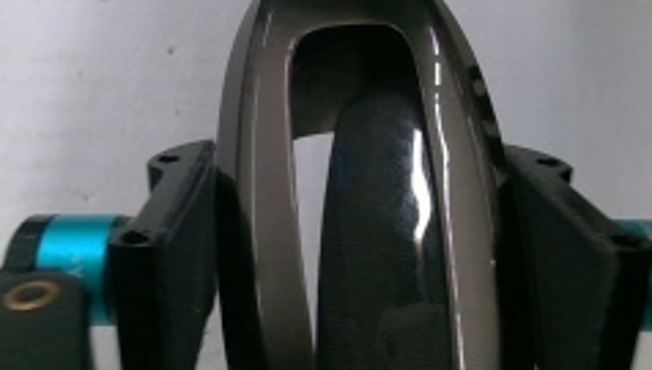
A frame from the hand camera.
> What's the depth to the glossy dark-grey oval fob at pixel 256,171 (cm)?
About 8.5 cm.
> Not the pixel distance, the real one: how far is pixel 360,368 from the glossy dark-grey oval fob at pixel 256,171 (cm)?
About 3.1 cm.
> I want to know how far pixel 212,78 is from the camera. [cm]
About 22.8 cm.
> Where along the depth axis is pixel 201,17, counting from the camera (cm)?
About 24.0 cm.
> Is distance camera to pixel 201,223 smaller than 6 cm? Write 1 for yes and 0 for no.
0
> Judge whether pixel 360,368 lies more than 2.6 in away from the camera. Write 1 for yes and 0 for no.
1
